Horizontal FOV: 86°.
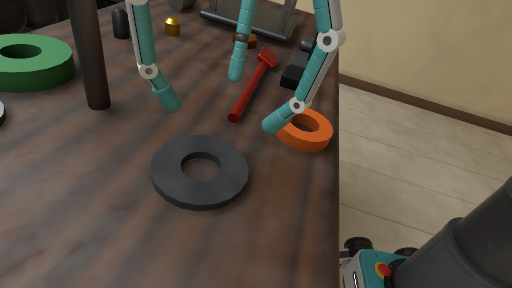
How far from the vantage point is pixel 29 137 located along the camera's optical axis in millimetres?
289

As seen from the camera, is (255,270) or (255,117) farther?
(255,117)

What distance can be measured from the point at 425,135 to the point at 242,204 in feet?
7.659

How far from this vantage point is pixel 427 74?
2.418 metres

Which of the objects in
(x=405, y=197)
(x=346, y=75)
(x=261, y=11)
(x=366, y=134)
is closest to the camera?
(x=261, y=11)

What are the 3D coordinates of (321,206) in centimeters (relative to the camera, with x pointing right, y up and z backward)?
(7.2, -6.9, -30.3)

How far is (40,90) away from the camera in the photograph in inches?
13.69

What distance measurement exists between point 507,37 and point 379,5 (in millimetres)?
999

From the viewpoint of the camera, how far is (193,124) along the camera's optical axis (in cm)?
36.3

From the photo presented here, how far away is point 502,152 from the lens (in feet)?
7.347

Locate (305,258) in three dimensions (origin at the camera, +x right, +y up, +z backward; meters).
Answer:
(0.045, -0.105, -0.252)

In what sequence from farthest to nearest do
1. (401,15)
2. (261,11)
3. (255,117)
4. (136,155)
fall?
1. (401,15)
2. (261,11)
3. (255,117)
4. (136,155)

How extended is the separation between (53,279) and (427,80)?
9.443 ft

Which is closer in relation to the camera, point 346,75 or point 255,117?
point 255,117

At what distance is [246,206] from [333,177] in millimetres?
127

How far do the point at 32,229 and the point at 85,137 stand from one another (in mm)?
114

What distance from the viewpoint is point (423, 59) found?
2354 mm

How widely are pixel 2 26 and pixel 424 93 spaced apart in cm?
309.5

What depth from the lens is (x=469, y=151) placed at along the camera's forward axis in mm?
2136

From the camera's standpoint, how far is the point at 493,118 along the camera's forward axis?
2.510 m

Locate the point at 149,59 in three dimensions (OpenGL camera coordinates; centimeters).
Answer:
(-7.4, 5.9, -19.2)

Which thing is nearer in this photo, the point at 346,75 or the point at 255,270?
the point at 255,270

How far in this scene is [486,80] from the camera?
92.03 inches
